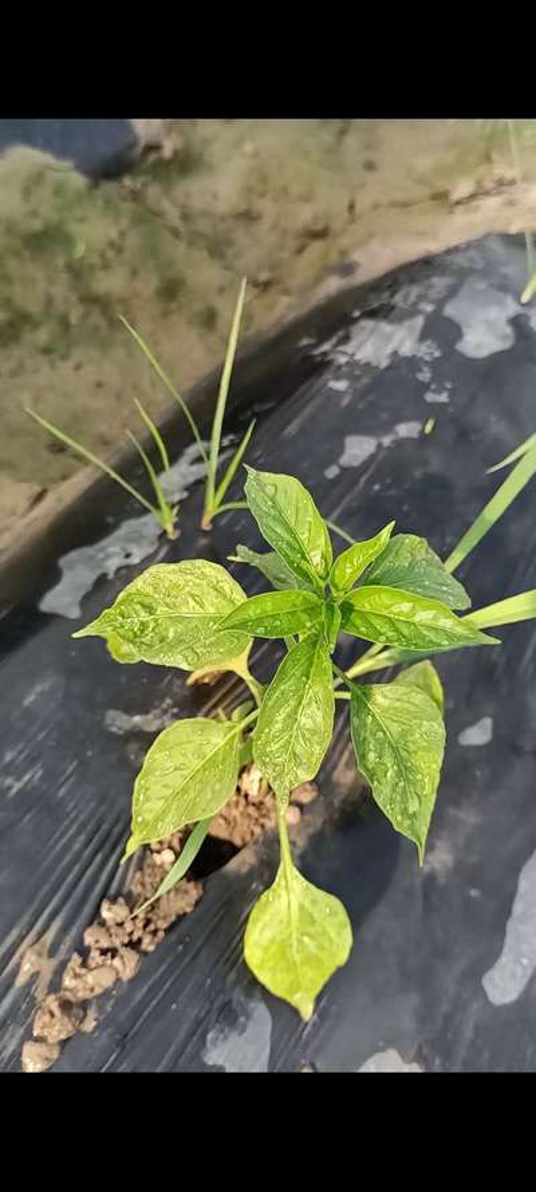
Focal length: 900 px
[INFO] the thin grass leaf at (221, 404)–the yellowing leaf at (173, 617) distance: 16.0 centimeters.
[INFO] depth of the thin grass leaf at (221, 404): 44.4 centimeters.
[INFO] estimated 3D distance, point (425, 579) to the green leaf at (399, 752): 6.4 centimeters.
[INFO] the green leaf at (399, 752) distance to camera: 31.3 centimeters.
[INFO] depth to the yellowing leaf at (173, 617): 32.0 centimeters.
